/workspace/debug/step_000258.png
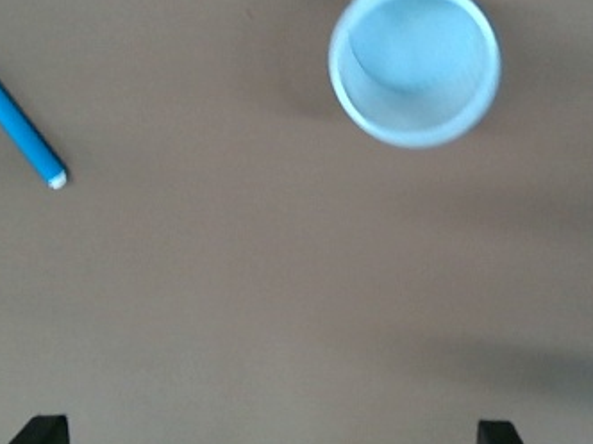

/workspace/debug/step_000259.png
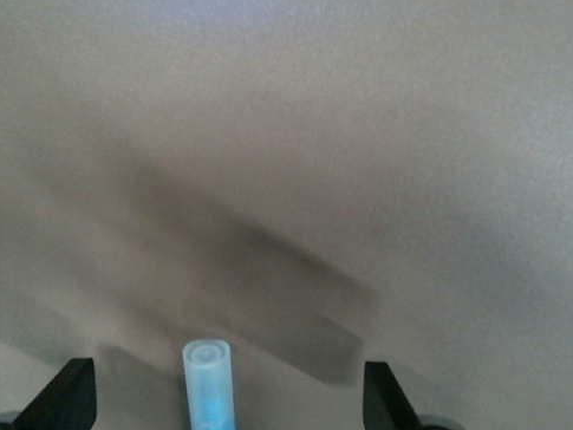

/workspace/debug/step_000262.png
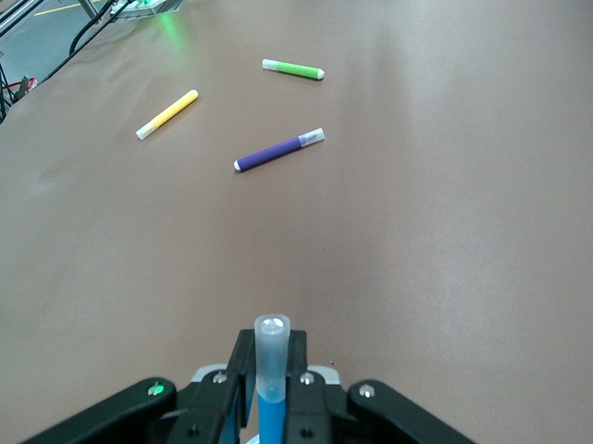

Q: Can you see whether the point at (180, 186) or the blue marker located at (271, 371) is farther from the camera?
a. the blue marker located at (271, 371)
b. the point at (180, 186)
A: b
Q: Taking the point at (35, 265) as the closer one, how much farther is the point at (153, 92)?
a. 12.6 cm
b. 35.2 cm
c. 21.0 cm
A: c
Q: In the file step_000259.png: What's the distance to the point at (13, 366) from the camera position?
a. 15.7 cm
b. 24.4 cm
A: a
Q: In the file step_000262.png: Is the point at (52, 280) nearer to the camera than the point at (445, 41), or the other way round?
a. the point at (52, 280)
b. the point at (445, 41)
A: a
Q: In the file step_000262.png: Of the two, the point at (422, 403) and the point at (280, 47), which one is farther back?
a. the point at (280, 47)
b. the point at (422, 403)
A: a
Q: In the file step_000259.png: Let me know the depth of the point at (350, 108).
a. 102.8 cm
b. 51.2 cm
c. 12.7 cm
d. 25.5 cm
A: c
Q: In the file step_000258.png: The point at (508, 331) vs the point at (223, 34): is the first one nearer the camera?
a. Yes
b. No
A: b
